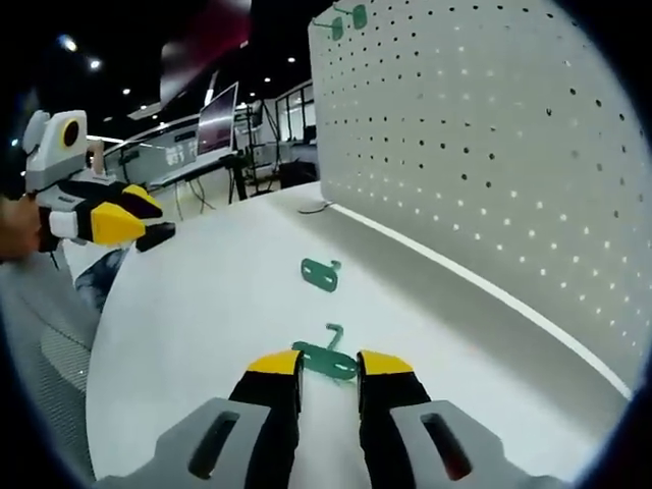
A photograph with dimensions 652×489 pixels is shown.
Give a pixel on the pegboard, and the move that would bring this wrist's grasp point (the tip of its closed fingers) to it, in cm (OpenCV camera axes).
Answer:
(490,152), offset (12.4, -13.9, 0.1)

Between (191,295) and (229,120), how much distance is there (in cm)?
58.8

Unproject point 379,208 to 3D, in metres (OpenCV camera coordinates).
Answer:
(0.067, -0.059, 0.282)

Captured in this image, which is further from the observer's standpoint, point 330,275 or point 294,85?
point 294,85

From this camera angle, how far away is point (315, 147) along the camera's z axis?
7.591 ft

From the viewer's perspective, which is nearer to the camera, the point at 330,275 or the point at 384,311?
the point at 384,311

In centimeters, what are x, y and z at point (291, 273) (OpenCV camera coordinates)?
(-4.0, 2.3, 22.6)

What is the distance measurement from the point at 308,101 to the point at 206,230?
5335 millimetres

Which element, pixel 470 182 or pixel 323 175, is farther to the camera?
pixel 323 175

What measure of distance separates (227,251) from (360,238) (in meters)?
0.182

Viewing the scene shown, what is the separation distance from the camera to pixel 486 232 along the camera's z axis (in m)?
0.161

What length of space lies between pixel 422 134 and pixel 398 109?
42 mm

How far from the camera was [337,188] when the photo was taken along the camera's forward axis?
13.82 inches

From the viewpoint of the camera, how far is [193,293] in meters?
0.200

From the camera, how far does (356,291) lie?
0.638 ft

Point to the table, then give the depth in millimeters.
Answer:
(194,317), 171 millimeters

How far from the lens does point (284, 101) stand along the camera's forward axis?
4.619m

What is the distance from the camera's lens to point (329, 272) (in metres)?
0.192

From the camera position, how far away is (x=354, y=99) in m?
0.235
